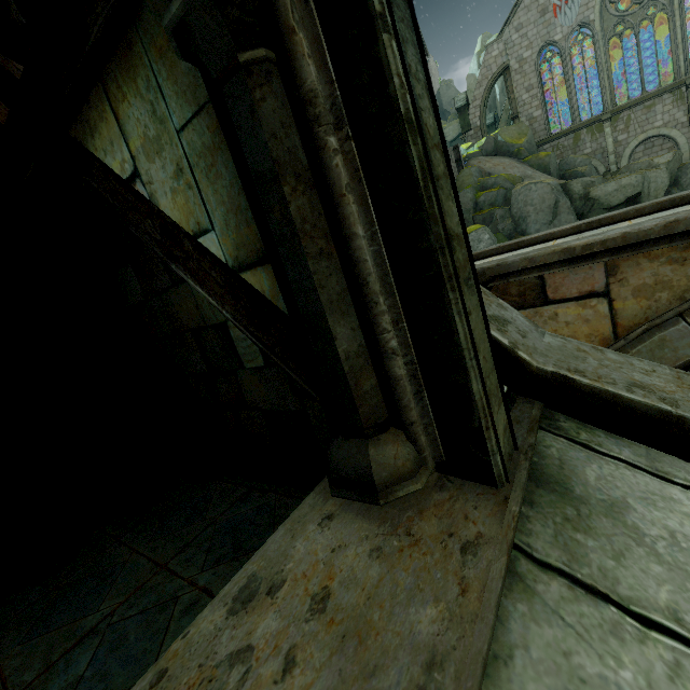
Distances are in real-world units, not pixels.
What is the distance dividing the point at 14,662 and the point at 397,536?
275 centimetres

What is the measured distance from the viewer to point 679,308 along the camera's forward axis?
4.43 m

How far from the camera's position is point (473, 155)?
2953 centimetres

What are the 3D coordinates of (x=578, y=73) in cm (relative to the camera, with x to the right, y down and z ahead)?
(3639, -4227, 5378)

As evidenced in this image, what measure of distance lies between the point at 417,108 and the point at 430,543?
1.31 m

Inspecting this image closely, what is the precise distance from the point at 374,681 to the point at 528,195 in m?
23.9

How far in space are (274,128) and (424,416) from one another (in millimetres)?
1065

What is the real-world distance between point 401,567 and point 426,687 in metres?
0.28

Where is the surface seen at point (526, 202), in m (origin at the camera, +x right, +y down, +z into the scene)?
(10.59, -8.33, 20.11)

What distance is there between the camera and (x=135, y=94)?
5.22 feet

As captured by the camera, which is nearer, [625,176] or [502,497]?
[502,497]

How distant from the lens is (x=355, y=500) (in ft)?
4.01

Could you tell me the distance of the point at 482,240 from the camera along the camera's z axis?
65.7 feet

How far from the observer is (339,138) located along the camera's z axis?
1.07m

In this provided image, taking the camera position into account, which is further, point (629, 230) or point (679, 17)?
point (679, 17)

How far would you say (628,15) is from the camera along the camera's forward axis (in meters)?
25.6

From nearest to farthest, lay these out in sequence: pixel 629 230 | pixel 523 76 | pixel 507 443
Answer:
pixel 507 443
pixel 629 230
pixel 523 76

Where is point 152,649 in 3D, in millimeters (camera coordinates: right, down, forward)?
(-1055, 1669, 1891)

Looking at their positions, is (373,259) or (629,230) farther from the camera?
(629,230)

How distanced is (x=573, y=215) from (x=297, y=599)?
24.0m

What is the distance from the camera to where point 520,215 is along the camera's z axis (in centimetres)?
2058

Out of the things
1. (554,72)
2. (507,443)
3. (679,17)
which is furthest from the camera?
(554,72)

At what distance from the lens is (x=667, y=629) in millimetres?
917
